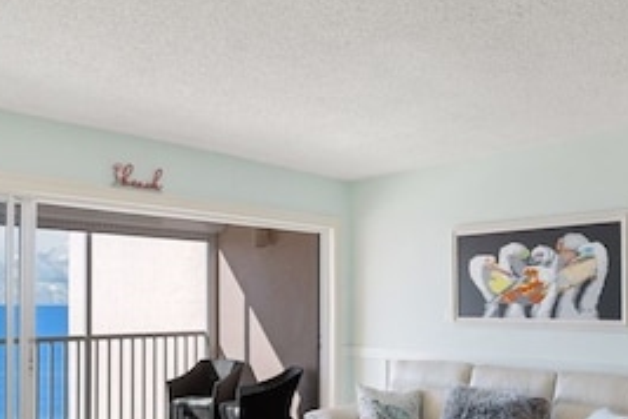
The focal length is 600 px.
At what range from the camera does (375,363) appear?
15.6 feet

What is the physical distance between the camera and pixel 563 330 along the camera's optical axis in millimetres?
3579

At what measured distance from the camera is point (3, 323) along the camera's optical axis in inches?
136

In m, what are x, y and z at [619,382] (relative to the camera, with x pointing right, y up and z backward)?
(1.74, -0.98, -3.09)

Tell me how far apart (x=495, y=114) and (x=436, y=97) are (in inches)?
17.3

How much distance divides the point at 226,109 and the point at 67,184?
106cm

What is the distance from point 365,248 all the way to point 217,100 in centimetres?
216

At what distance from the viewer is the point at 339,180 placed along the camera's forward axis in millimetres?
5105

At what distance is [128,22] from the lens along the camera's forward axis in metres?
2.43

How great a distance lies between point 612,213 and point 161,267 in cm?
494

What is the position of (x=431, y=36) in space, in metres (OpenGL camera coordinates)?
(0.48, 0.66, -2.43)

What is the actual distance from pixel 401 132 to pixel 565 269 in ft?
4.42

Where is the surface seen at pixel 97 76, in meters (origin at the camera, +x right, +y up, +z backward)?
(-0.97, 0.57, -2.99)

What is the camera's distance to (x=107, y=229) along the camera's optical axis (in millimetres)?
5919

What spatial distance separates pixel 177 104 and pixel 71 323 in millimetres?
3391

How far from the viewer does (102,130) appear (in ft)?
12.6

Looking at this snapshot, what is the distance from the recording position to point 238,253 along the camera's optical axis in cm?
626

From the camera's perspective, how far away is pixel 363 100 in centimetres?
318
